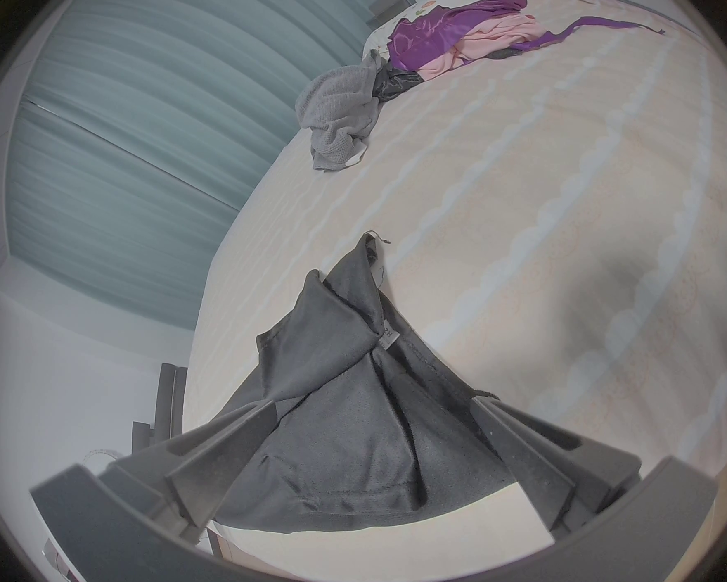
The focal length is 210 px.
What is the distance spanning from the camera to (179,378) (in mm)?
1622

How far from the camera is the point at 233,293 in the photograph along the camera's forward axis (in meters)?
0.515

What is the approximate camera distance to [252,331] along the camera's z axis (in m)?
0.341

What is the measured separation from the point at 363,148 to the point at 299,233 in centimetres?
17.1

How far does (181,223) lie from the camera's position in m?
1.317

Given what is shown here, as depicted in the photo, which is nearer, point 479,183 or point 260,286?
point 479,183

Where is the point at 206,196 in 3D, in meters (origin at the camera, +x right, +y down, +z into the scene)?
(-1.126, -0.682, 1.257)

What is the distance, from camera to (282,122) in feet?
3.602

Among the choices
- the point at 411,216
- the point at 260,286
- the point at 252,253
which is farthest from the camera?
the point at 252,253

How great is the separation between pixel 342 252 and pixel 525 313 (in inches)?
7.39

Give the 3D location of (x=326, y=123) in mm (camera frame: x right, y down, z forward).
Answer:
(-58, -258, 278)

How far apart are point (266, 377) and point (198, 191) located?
5.436ft

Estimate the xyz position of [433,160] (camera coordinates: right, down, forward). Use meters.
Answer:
(0.072, -0.136, 0.196)

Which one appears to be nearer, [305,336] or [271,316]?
[305,336]

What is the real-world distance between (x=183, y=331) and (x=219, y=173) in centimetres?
197.6

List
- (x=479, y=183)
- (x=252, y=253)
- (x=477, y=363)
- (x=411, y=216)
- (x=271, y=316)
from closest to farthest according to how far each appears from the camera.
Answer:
(x=477, y=363)
(x=479, y=183)
(x=411, y=216)
(x=271, y=316)
(x=252, y=253)

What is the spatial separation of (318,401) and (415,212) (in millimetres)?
193

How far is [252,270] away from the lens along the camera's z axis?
1.503 ft

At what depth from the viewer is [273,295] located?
0.329 m

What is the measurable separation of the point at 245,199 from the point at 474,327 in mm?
1695

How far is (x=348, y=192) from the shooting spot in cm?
28.2

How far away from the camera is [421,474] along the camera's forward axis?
0.305 ft

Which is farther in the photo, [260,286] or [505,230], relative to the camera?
[260,286]
